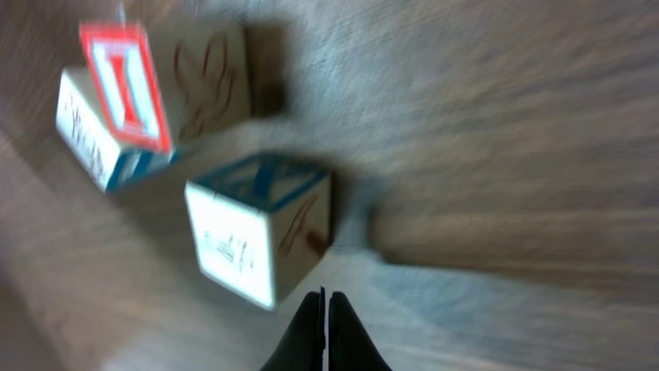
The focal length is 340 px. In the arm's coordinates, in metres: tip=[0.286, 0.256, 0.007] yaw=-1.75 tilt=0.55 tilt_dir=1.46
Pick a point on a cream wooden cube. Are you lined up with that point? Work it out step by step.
Cream wooden cube: at (168, 70)
Going straight down, the gripper lands at: (356, 268)
Gap right in the picture ≈ -0.038 m
Gap up in the picture ≈ 0.062 m
Picture right, in the arm's axes = (cos(yaw), sin(yaw)) = (cos(-1.75), sin(-1.75)) = (-0.178, -0.984)
Picture up, in the arm's axes = (-sin(yaw), cos(yaw)) = (0.984, -0.178)
Move = gap right × picture right + gap up × picture up = -0.038 × (-0.178, -0.984) + 0.062 × (0.984, -0.178) = (0.068, 0.026) m
Target = tip + move = (0.286, 0.256) + (0.068, 0.026) = (0.354, 0.282) m
Length of the move = √(0.068² + 0.026²) = 0.073 m
Lined up (within 0.02 m)? 0.073 ≥ 0.02, so no
